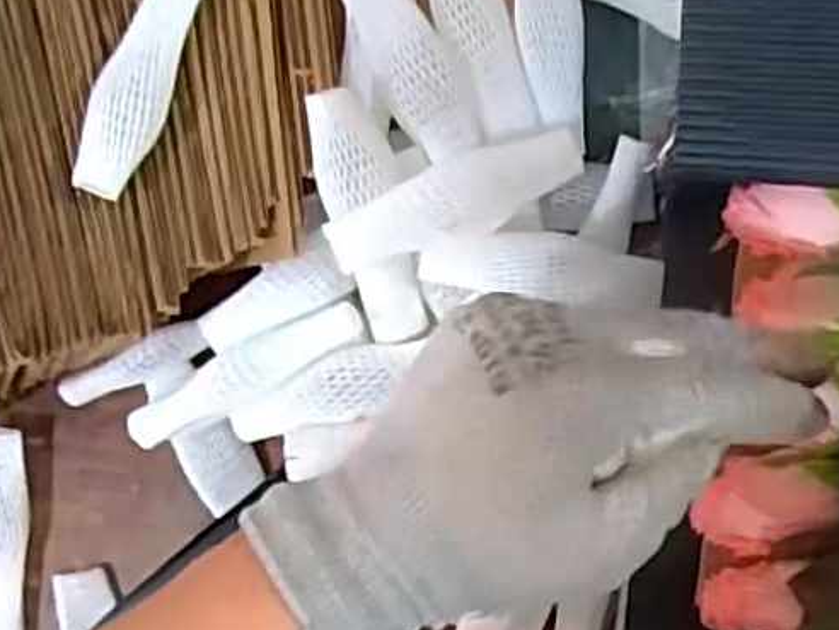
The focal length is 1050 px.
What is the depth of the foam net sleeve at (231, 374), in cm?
38.7
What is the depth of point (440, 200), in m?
0.35
